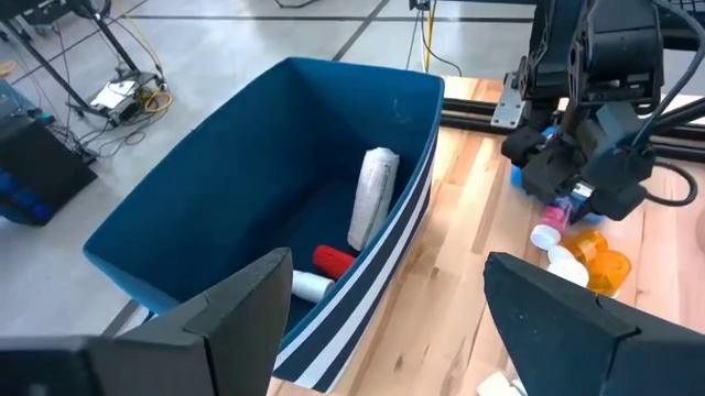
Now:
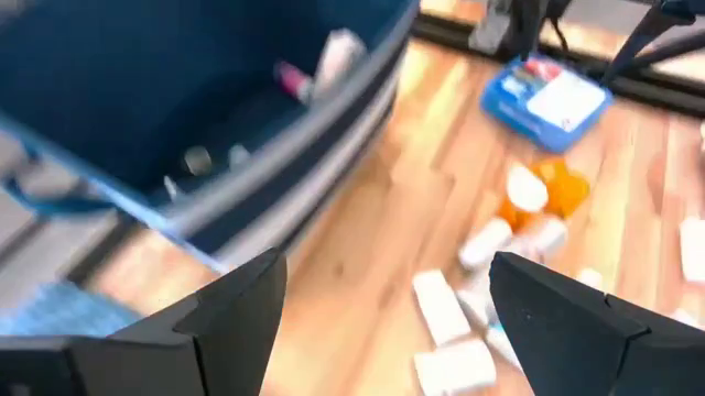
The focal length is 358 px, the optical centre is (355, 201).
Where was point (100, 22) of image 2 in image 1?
[190, 180]
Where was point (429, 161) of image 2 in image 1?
[470, 245]
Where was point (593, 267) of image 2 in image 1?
hidden
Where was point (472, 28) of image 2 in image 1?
[492, 110]
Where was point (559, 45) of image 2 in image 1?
hidden
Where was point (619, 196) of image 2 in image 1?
[668, 259]
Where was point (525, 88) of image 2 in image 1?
hidden
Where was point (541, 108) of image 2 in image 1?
hidden
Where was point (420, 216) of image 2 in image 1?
[468, 300]
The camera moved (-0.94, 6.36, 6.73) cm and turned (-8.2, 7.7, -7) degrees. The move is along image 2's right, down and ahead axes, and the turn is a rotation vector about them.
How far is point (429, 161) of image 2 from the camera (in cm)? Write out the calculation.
Match in image 1: (470, 245)
Lens distortion: small
Corrected for the turn = (470, 245) rotated by (8.2, -7.7, 7) degrees = (415, 203)
Parallax in y = 203 - 161 = 42 px
Pixels from centre = 203 - 201 = 2 px
Depth = (focal length × move down - pixels from centre × move ahead) / parallax = (358 × 6.36 - 2 × 6.73) / 42 = (2276.88 - 13.46) / 42 = 2263.42 / 42 = 53.9 cm
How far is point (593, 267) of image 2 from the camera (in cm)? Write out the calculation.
Match in image 1: hidden, so can't triangulate
Estimated depth ≈ 44.7 cm
